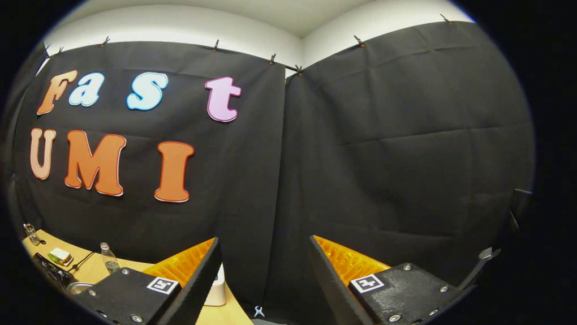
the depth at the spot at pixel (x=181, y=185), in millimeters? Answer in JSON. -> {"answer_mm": 741}
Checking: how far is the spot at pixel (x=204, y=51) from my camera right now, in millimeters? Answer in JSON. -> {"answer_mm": 769}
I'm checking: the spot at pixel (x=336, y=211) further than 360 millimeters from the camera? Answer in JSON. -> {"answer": true}
